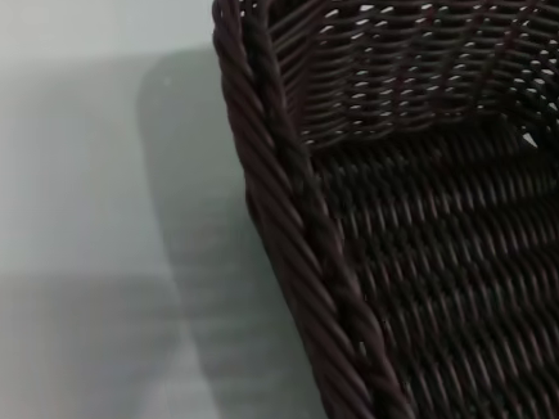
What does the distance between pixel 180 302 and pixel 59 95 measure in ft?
0.375

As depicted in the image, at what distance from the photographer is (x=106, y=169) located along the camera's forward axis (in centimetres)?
34.8

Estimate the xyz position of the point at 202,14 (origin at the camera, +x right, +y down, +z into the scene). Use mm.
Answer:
(-41, -103, 409)

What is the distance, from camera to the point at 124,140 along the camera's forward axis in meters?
0.357

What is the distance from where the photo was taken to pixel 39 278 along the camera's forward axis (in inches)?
12.49

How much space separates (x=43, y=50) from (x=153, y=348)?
0.155 metres

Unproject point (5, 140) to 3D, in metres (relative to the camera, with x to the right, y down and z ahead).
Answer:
(-0.121, -0.030, 0.340)

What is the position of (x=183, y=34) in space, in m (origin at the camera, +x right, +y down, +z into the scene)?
(-0.050, -0.091, 0.398)

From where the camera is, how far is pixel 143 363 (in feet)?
1.029

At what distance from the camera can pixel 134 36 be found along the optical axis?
387mm

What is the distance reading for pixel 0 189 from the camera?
1.079 feet

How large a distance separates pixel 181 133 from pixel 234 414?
132 millimetres

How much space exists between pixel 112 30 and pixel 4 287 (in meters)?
0.144

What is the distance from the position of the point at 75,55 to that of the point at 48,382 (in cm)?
15.8

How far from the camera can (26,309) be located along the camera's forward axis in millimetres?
310

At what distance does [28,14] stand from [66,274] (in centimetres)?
13.8

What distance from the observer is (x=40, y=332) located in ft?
1.008

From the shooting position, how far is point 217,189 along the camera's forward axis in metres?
0.357
